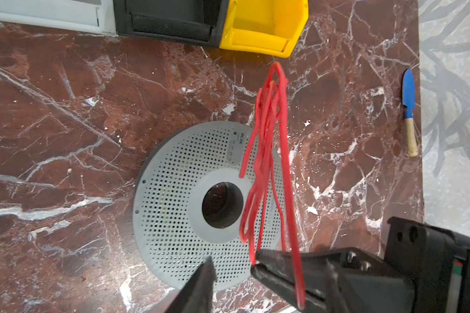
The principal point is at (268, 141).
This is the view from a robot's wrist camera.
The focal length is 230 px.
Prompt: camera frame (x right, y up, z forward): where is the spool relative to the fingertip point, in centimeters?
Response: (-10.9, 0.3, 16.9)

